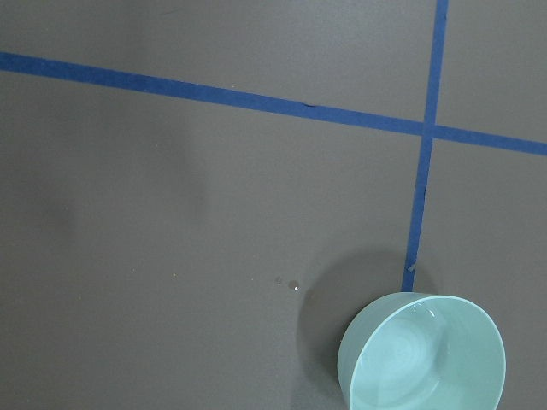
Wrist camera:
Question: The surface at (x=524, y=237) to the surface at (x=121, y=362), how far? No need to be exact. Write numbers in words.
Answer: thirty-two centimetres

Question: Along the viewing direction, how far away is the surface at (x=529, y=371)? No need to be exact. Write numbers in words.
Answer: thirty-four centimetres

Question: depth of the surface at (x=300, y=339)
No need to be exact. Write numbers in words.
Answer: twenty-eight centimetres

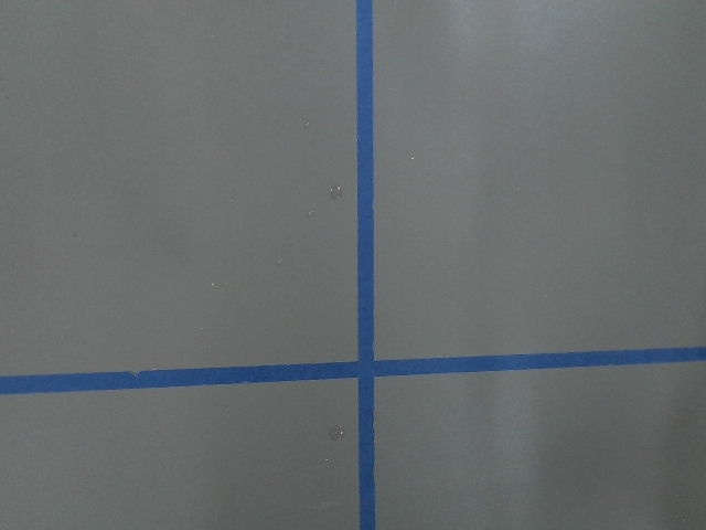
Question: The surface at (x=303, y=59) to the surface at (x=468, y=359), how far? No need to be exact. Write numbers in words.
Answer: twenty-one centimetres

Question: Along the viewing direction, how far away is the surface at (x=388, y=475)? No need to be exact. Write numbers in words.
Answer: thirty-two centimetres

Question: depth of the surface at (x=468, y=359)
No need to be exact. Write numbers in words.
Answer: thirty-three centimetres

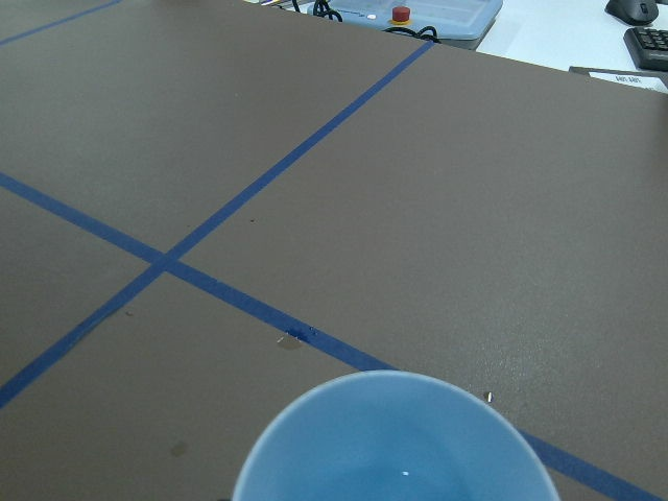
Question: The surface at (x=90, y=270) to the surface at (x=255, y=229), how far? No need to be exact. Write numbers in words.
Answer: ten centimetres

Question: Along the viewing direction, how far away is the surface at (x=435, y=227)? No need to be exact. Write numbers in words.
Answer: thirty-one centimetres

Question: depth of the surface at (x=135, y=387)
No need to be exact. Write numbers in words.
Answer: twenty-three centimetres

